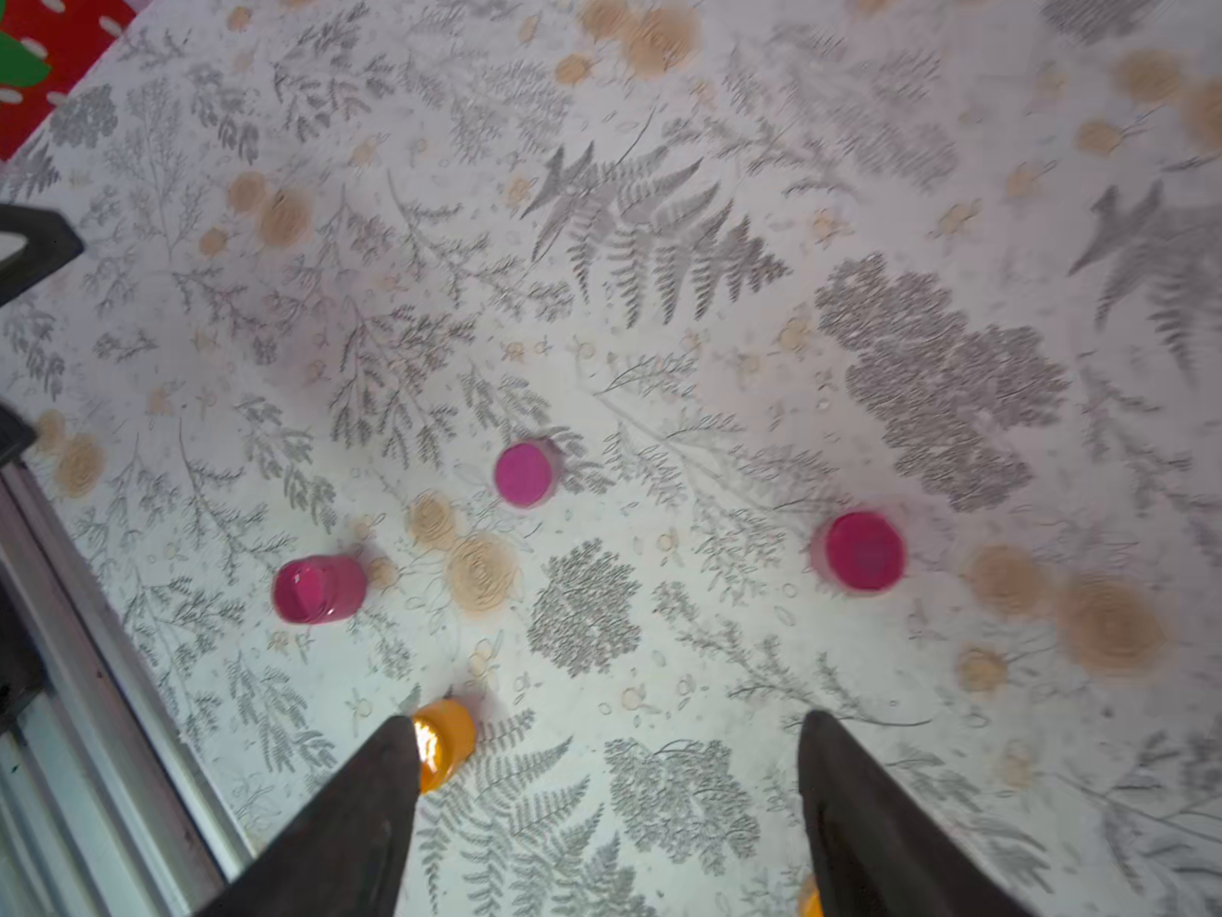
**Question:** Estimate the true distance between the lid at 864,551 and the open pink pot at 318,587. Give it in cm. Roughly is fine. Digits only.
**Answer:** 26

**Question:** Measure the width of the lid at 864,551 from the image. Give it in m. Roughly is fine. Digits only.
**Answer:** 0.03

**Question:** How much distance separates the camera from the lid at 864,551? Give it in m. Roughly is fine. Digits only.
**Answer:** 0.22

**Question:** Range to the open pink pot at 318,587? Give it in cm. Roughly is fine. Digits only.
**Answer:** 26

